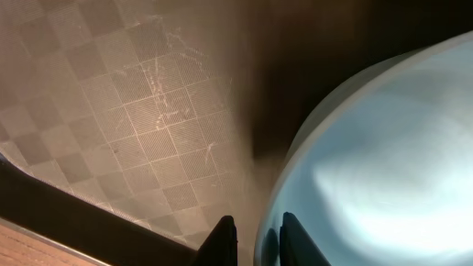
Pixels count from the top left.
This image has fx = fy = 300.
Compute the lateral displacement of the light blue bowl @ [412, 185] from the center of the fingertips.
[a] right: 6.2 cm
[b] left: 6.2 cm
a
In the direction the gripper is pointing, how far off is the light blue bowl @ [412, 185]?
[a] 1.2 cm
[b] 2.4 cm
b
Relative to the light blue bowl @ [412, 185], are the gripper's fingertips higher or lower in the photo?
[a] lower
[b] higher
a
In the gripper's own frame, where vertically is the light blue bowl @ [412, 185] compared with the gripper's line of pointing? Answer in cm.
Up: 0.4 cm
